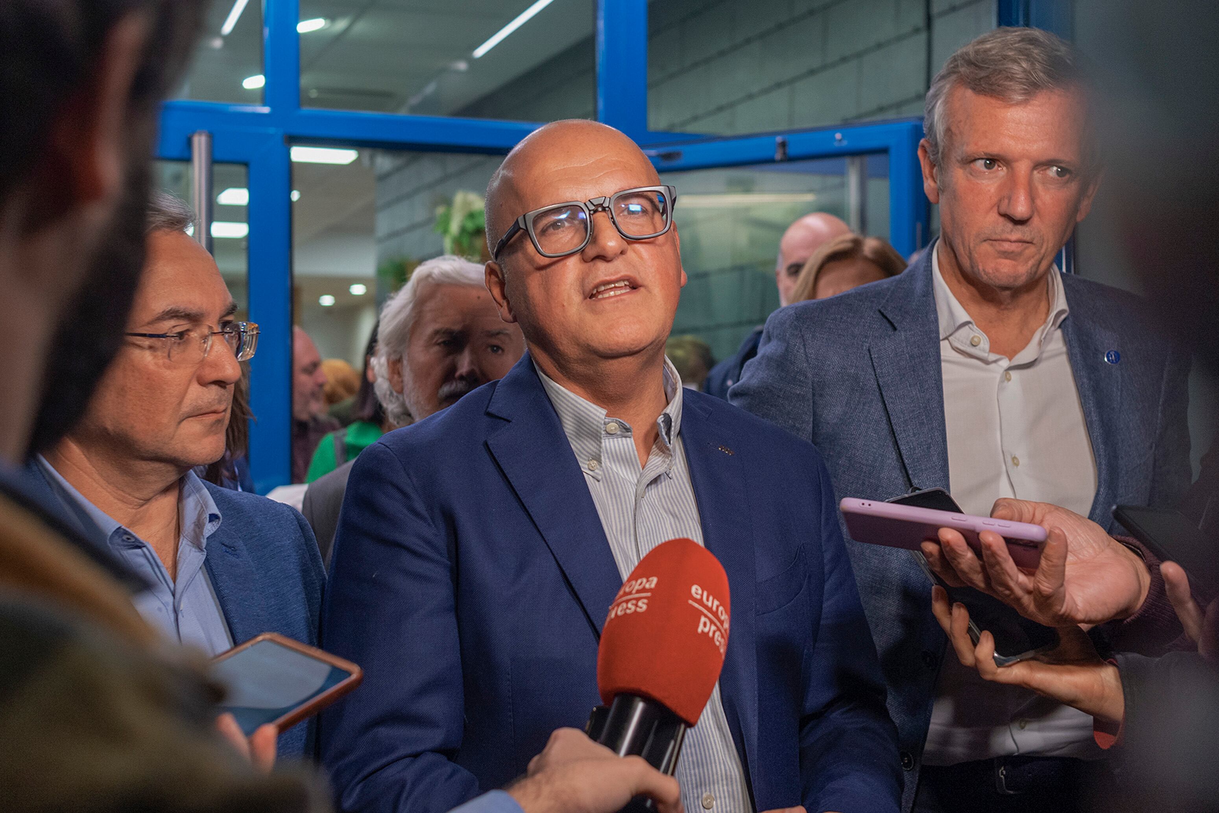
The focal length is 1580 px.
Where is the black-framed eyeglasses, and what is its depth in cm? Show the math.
Position in the image: (579, 219)
Edges: (496, 244), (674, 202)
Apparent span = sqrt((674 - 496)^2 + (244 - 202)^2) = 183 px
Actual span: about 14.2 cm
Depth = focal length * actual span / apparent span = 1580 * 14.2 / 183 = 122.6 cm
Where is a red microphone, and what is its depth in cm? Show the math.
Position in the image: (661, 651)
Edges: (634, 753), (693, 541)
Apparent span = sqrt((693 - 634)^2 + (753 - 541)^2) = 220 px
Actual span: about 13.0 cm
Depth = focal length * actual span / apparent span = 1580 * 13.0 / 220 = 93.4 cm
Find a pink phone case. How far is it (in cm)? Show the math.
Position in the image: (931, 522)
Edges: (844, 517), (1044, 541)
Apparent span = sqrt((1044 - 844)^2 + (541 - 517)^2) = 201 px
Actual span: about 14.4 cm
Depth = focal length * actual span / apparent span = 1580 * 14.4 / 201 = 113.2 cm
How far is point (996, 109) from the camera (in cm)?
138.3
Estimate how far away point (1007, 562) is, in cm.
114.2
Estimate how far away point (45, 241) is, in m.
0.616
